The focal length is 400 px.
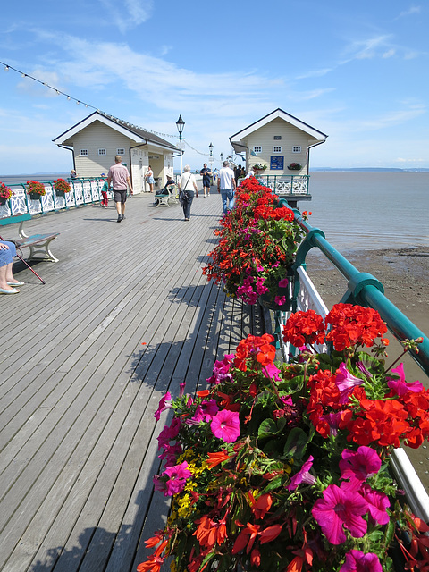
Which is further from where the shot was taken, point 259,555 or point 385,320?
point 385,320

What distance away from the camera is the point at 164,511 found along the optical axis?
217 cm

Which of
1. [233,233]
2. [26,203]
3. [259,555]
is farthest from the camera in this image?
[26,203]

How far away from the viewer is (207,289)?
5996mm

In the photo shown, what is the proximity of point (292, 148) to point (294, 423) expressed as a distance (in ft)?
85.0

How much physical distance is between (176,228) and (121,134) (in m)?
14.0

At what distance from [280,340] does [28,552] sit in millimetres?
2662

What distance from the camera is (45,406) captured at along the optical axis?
309cm

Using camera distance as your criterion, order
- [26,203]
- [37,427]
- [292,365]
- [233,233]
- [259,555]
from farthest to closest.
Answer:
[26,203], [233,233], [37,427], [292,365], [259,555]

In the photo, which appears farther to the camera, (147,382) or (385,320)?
(147,382)

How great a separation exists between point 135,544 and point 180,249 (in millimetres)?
7167

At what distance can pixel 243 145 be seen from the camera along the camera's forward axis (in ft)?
83.3

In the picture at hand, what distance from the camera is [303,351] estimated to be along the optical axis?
1596 millimetres

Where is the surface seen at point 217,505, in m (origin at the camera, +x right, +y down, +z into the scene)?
(0.01, 0.62, 1.12)

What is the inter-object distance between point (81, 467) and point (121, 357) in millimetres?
1480

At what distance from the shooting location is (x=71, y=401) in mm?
3146

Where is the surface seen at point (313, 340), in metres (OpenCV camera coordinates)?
(0.38, 0.21, 1.52)

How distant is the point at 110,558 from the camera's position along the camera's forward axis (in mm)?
1934

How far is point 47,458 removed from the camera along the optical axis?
255cm

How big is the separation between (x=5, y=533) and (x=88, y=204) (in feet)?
59.5

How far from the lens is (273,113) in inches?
942

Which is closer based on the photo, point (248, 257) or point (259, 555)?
point (259, 555)

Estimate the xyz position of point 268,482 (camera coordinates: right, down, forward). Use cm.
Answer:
(15, 55, 112)
